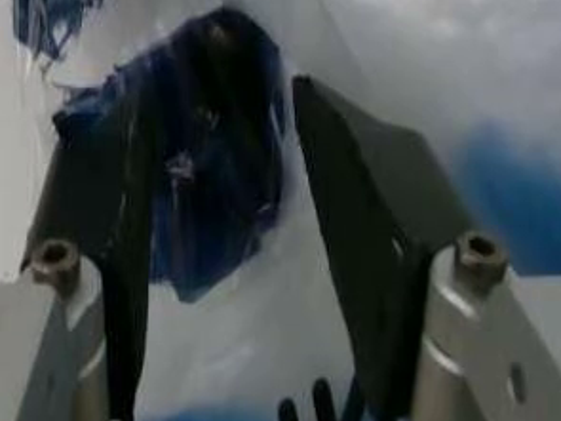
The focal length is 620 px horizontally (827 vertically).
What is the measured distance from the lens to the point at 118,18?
14.9 cm

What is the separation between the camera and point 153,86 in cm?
12.5

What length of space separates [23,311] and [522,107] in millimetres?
84

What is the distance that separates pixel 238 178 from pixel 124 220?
1.58 inches

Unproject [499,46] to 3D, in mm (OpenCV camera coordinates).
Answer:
(36, -21, 111)

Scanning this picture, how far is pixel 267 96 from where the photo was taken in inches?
5.03

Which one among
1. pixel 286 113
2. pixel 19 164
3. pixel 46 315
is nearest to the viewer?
pixel 46 315

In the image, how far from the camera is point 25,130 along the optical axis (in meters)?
0.195

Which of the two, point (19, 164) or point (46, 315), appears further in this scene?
point (19, 164)

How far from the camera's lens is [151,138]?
11.5 centimetres

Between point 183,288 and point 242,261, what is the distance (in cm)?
1.4

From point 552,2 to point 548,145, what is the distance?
18mm

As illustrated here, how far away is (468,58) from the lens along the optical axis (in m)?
0.114

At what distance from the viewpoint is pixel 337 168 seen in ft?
0.359

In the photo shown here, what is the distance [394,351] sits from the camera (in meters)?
0.097

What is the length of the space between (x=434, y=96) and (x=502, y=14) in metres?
0.016

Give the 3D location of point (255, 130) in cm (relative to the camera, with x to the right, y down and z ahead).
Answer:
(-0.6, -1.2, 12.8)

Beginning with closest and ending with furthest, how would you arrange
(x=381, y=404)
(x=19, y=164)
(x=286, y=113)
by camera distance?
1. (x=381, y=404)
2. (x=286, y=113)
3. (x=19, y=164)

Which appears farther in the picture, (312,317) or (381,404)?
(312,317)

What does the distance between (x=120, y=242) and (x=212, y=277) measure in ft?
0.171

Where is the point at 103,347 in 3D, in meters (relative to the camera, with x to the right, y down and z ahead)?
(-0.025, 0.015, 0.087)

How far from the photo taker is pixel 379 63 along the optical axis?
0.122 meters
